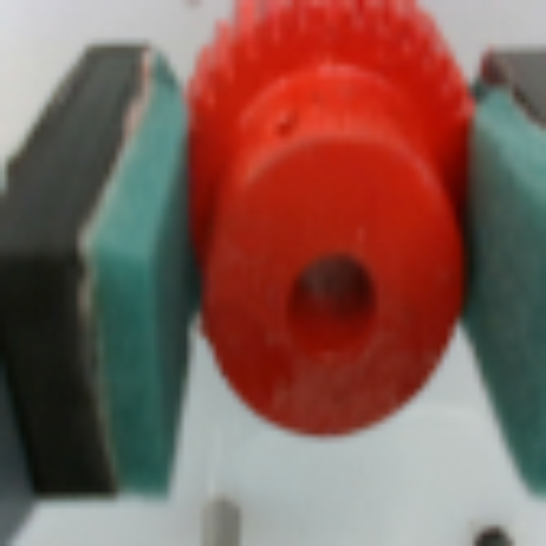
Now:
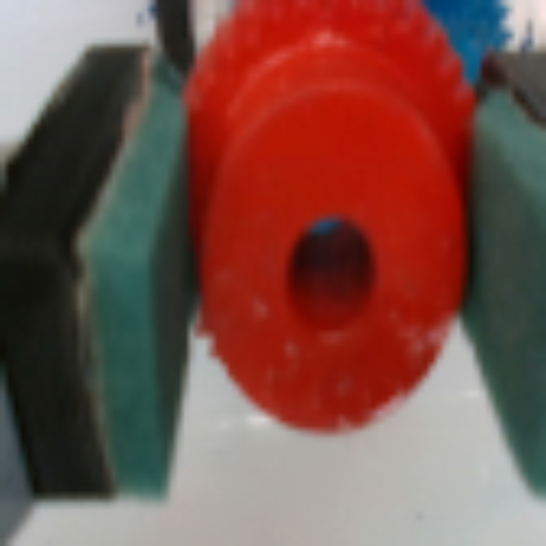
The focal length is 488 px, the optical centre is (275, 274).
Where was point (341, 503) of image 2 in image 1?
out of view
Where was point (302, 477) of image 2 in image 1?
out of view
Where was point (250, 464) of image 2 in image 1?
out of view
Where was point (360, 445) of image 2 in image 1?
out of view
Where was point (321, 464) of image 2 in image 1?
out of view
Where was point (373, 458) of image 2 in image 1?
out of view
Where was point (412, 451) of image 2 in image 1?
out of view
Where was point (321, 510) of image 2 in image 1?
out of view
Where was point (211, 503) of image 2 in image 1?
out of view
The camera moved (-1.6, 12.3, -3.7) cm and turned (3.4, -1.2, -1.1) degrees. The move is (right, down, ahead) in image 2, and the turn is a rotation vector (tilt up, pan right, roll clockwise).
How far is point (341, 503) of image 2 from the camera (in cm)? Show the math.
Same point in image 1: out of view, so can't triangulate
Estimated depth ≈ 35.0 cm
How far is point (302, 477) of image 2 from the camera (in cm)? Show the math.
Same point in image 1: out of view, so can't triangulate
Estimated depth ≈ 35.1 cm
